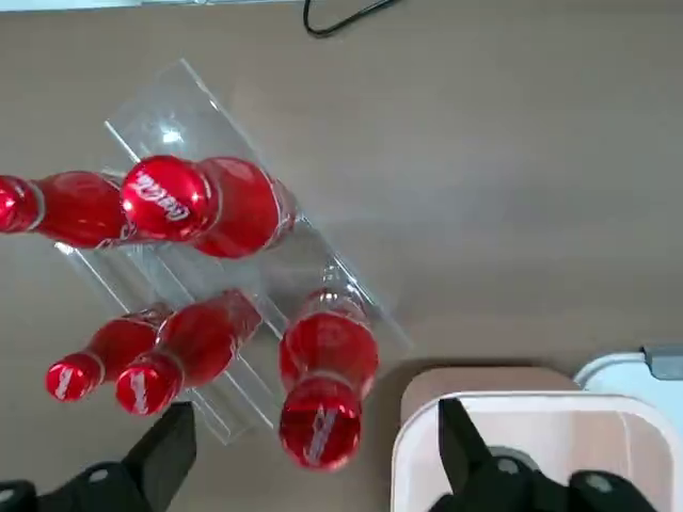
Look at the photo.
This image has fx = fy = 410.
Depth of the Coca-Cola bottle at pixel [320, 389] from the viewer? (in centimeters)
About 14.2 centimeters.
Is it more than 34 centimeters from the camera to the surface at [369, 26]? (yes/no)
Yes
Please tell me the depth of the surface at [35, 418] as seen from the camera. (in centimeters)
Approximately 48.3 centimeters.
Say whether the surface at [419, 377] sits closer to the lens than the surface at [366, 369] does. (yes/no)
No
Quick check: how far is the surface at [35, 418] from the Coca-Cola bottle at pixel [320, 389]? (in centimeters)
approx 51.2 centimeters
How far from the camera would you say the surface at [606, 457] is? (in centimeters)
Roughly 41.4 centimeters from the viewpoint.
